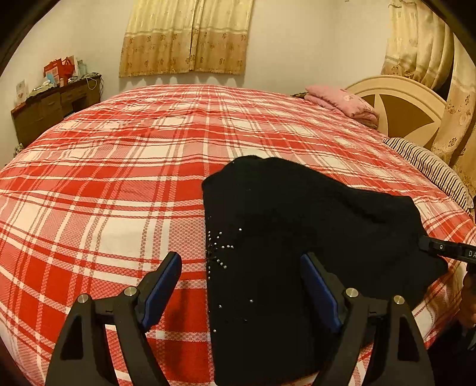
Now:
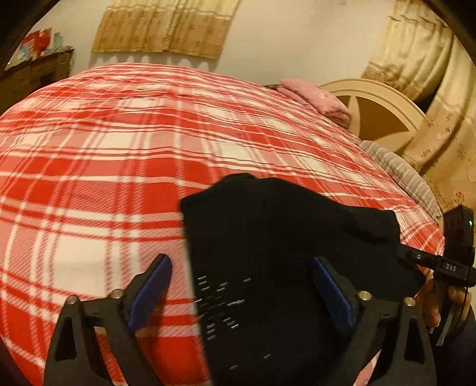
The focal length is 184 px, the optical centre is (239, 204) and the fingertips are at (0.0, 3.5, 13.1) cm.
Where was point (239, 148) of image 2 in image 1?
[261, 152]
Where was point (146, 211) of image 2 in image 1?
[178, 199]
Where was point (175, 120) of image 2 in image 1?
[204, 133]
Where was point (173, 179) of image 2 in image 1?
[202, 177]
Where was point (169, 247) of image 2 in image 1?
[193, 222]
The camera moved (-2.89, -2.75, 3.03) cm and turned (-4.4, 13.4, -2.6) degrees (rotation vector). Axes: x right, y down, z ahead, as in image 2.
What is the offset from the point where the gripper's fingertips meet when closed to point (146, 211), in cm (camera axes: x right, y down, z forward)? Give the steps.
Same point in image 1: (178, 199)
Lens distortion: small
With the camera's turn undone = (178, 199) rotated by (4.4, -13.4, 2.6) degrees = (125, 179)
Shift in y = 179 - 211 = -32 px
Pixels from centre = 179 - 204 = -25 px
Depth = (focal length * move down - pixels from centre * move ahead) / shift = (184 * (-2.75) - (-25) * 3.03) / (-32) = (-506 - (-75.75)) / (-32) = -430.25 / (-32) = 13.4 cm
Right of the camera: about -7.5 cm
Down from the camera: about 0.6 cm
Offset = (right, down, depth) - fingertips = (-7.5, 0.6, 13.4) - (0.0, 3.5, 13.1) = (-7.5, -2.9, 0.3) cm
Between the fingers? no
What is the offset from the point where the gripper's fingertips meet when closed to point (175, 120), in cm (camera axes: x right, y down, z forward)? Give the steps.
Same point in image 1: (204, 133)
Lens distortion: too large to triangulate
Depth by eye: about 25.1 cm
Right of the camera: about -10.0 cm
Down from the camera: about -13.1 cm
Offset = (right, down, depth) - fingertips = (-10.0, -13.1, 25.1) - (0.0, 3.5, 13.1) = (-10.0, -16.6, 12.0) cm
Between the fingers? no
